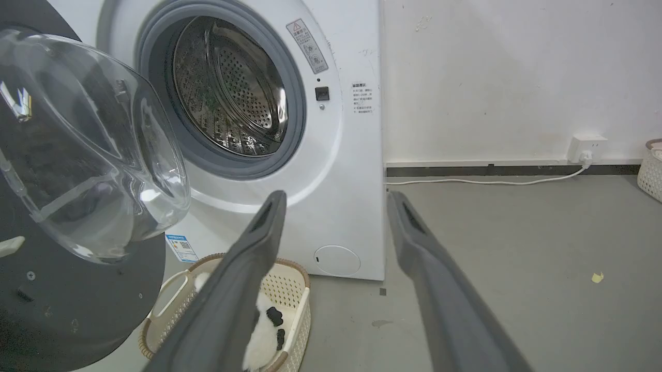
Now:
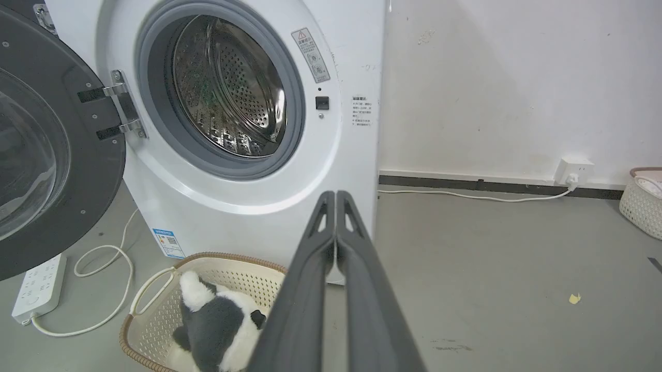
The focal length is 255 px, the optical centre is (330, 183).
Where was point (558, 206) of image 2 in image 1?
[574, 186]
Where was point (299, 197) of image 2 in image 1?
[307, 192]
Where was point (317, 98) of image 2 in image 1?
[317, 89]
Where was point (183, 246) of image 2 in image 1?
[196, 250]
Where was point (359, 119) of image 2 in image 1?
[360, 106]
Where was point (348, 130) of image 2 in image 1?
[351, 119]
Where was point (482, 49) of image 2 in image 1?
[482, 31]
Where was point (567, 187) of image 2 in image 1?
[581, 165]
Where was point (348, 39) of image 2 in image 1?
[343, 25]
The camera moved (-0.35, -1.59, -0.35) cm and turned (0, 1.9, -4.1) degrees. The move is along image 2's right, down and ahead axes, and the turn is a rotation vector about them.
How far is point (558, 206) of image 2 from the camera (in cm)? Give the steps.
Match in image 1: (574, 186)
Lens distortion: too large to triangulate
Depth: about 89.5 cm
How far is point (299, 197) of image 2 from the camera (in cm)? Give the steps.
Match in image 1: (307, 192)
Lens distortion: small
With the camera's turn undone = (307, 192) rotated by (0, -1.9, 4.1) degrees = (298, 190)
Disparity in y = 190 - 197 = -7 px, too small to triangulate
Depth: about 52.7 cm
